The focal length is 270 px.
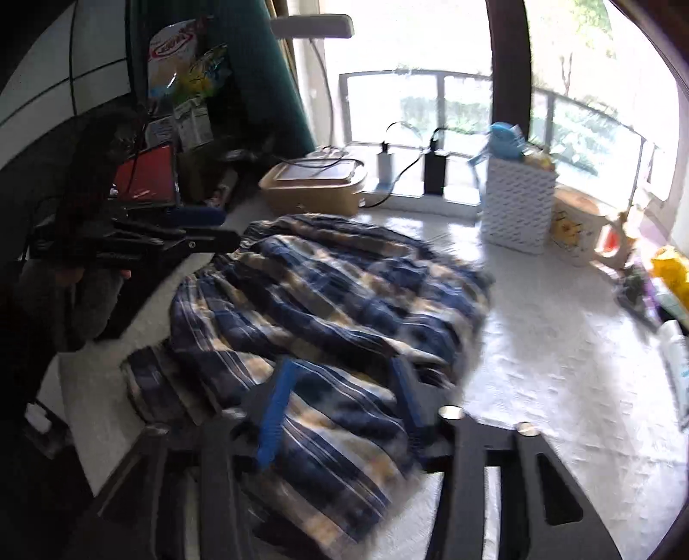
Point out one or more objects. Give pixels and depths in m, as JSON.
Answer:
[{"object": "white perforated basket", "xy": [517, 211], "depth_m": 0.260}, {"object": "tan lidded container", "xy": [312, 190], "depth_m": 0.352}, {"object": "pants", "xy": [327, 302], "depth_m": 0.191}]

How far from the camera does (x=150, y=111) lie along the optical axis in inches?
16.05

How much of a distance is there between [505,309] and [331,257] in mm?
172

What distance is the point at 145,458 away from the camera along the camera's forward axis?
50 millimetres

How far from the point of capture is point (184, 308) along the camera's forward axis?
0.186 metres

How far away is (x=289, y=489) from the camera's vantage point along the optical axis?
0.332 ft

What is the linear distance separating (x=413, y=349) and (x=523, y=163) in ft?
0.826

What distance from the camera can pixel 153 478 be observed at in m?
0.043

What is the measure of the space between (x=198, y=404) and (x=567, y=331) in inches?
12.60

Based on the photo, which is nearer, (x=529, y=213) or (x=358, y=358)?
(x=358, y=358)

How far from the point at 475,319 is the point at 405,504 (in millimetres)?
140

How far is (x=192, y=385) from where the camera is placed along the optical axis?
166 millimetres

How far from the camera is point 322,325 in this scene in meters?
0.172

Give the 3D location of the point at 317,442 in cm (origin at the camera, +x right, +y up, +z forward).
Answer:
(-1.2, -7.2, 11.5)

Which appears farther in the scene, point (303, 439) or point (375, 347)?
point (375, 347)

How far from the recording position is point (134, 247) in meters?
0.122

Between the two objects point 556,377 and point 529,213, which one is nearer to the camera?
point 556,377

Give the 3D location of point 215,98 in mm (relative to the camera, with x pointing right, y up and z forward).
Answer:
(-260, 401, 386)
